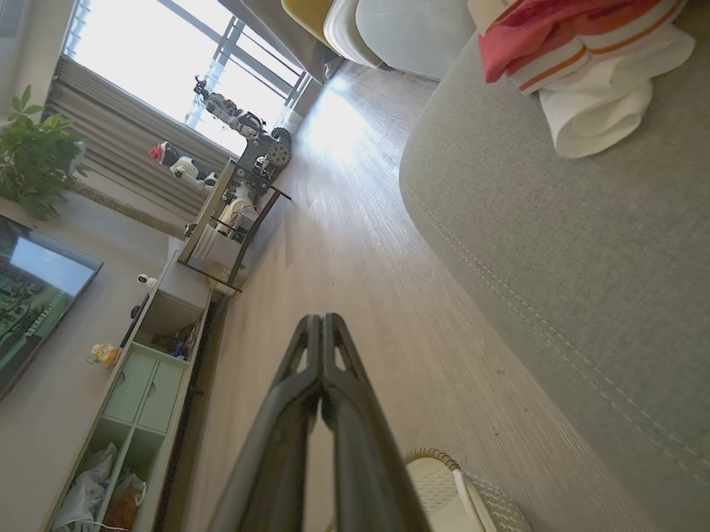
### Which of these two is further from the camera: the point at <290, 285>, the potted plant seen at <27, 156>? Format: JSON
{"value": "potted plant seen at <27, 156>"}

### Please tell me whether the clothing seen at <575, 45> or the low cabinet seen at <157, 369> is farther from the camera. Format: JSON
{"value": "low cabinet"}

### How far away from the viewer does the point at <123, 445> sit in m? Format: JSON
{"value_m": 1.48}

